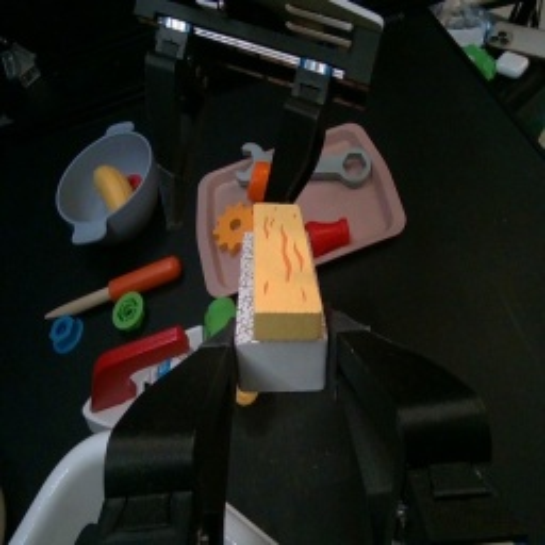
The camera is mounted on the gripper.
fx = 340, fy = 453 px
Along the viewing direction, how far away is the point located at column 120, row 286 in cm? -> 39.1 cm
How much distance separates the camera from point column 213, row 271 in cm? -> 38.9 cm
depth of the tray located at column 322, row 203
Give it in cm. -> 43.0 cm
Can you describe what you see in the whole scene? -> Your black gripper is holding a toy piece with a yellow top marked with orange streaks and a white speckled base. On the dark table around it are a pink tray holding toy tools such as a grey wrench and an orange gear, a grey bowl with colourful items inside, and an orange-handled tool. A toy saw with a red handle and part of a white container are also in view.
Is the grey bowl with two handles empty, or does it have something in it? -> It has something in it: a yellow item and a red item.
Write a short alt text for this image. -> A robot gripper holds a toy block with a yellow top and a white speckled base above a dark table scattered with toy tools and play food.
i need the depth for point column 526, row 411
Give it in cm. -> 27.7 cm
